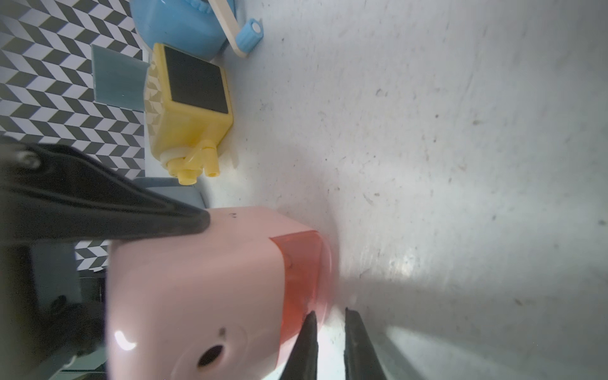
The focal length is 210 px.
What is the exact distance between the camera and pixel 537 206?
0.183ft

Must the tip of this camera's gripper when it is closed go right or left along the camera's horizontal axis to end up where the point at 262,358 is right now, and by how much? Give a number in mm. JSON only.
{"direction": "left", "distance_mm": 26}

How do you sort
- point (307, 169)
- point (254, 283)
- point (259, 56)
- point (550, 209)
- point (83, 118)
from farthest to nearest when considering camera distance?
1. point (83, 118)
2. point (259, 56)
3. point (307, 169)
4. point (254, 283)
5. point (550, 209)

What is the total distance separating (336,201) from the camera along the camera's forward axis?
10.2 centimetres

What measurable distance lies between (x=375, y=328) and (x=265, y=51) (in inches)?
6.37

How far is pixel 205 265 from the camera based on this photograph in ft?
0.221

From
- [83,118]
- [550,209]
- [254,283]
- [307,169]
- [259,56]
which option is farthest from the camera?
[83,118]

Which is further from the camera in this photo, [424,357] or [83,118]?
[83,118]

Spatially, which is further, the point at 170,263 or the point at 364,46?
the point at 364,46

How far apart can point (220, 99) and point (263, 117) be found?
5.2 cm

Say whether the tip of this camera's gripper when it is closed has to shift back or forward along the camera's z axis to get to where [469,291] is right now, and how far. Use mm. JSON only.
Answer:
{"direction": "back", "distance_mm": 28}

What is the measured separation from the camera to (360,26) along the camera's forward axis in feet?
0.299

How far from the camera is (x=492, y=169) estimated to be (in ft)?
0.203

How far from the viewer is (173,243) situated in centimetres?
7.5

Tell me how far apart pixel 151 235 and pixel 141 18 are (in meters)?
0.166

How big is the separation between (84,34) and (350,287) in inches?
26.47

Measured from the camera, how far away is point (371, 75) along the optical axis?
88 millimetres

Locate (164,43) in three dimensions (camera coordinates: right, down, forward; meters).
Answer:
(-0.114, -0.107, 0.161)

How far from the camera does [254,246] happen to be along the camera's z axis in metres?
0.082

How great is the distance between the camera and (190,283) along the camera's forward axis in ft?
0.206

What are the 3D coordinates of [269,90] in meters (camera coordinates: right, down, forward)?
(-0.030, -0.064, 0.140)

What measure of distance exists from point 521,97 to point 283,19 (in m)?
0.126

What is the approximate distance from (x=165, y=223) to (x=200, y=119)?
106mm

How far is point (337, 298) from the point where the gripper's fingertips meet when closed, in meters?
0.011

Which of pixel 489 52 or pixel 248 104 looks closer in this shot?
pixel 489 52

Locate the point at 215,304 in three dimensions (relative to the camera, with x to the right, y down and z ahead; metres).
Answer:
(-0.031, 0.032, 0.066)

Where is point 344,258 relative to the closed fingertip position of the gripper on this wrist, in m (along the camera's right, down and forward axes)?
(0.009, -0.023, 0.005)
